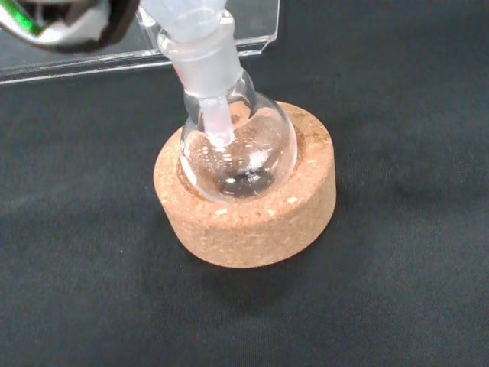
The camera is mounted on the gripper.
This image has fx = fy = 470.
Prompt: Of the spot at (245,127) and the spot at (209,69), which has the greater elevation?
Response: The spot at (209,69).

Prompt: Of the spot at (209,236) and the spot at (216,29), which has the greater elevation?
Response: The spot at (216,29).

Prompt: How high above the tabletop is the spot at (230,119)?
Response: Approx. 0.057 m.

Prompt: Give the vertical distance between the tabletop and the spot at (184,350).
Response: Approx. 0.000 m.

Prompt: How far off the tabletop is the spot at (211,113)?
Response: Approx. 0.062 m.

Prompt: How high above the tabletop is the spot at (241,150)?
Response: Approx. 0.046 m.

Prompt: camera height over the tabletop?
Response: Approx. 0.164 m.

